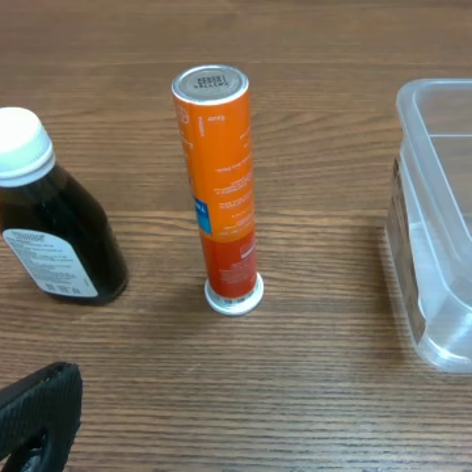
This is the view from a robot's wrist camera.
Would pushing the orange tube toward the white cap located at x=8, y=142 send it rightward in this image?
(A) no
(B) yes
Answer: (A)
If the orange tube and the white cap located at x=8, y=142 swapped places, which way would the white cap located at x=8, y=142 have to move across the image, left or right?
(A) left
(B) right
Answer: (B)
